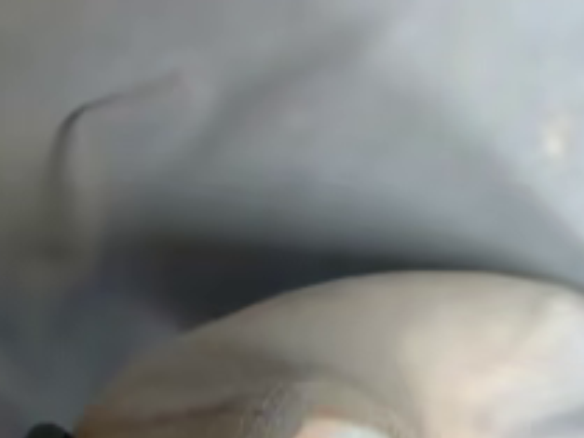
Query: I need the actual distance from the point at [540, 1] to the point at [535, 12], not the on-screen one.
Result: 0.3 centimetres
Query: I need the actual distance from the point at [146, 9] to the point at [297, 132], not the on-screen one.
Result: 5.4 centimetres
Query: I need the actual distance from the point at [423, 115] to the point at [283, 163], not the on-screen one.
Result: 4.0 centimetres
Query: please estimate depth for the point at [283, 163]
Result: 25.9 centimetres
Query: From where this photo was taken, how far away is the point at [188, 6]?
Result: 24.2 centimetres
